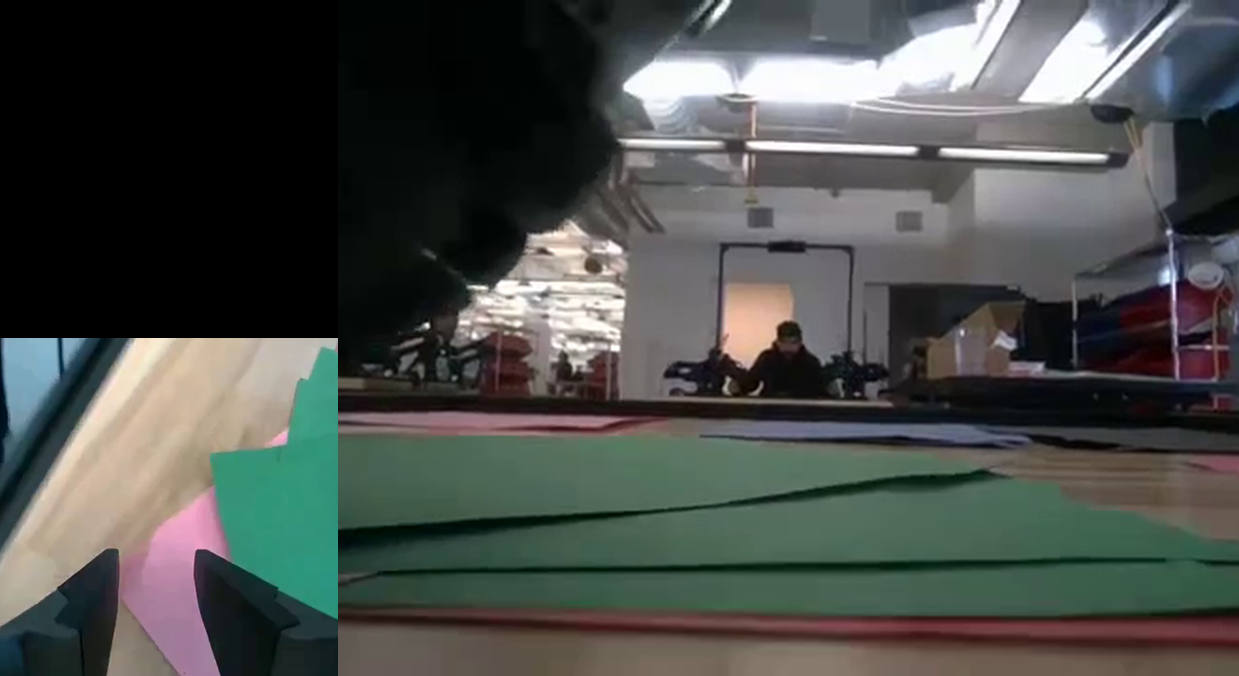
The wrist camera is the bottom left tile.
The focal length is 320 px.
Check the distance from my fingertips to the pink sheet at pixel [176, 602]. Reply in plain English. The distance separating the pink sheet at pixel [176, 602] from the fingertips is 1.5 cm.
